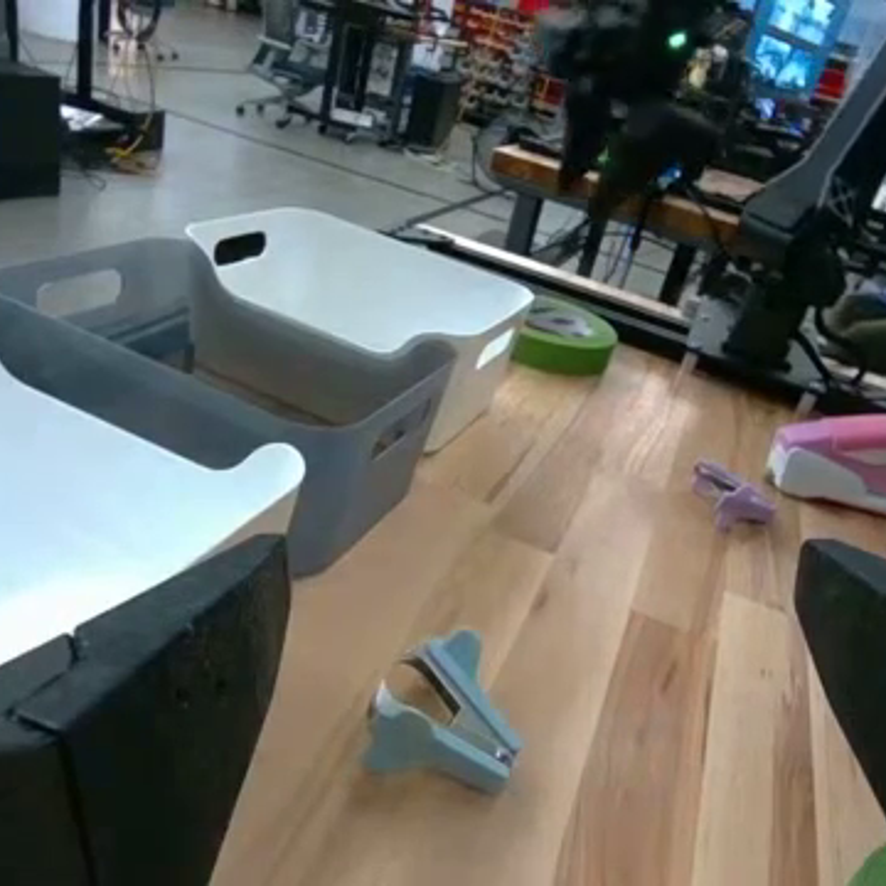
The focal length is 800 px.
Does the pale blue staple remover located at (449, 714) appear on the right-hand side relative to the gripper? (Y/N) N.
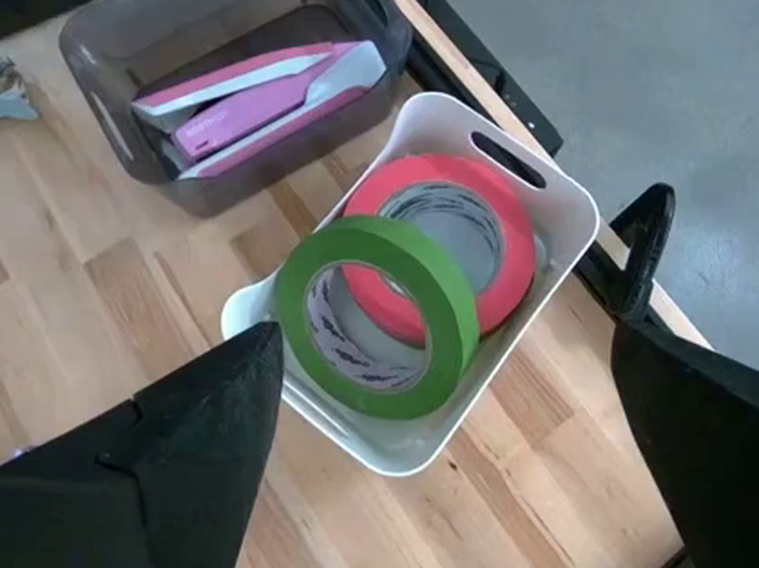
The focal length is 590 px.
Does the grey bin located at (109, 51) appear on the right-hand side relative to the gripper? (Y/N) N.
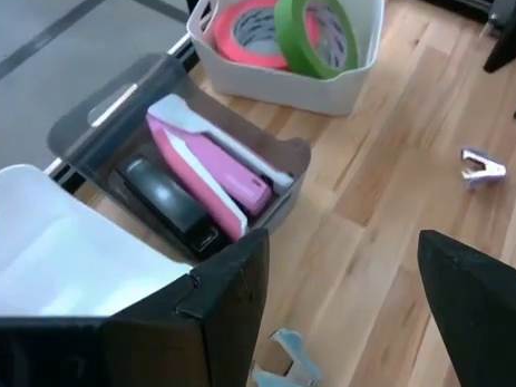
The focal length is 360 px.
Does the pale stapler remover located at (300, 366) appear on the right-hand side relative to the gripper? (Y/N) N.
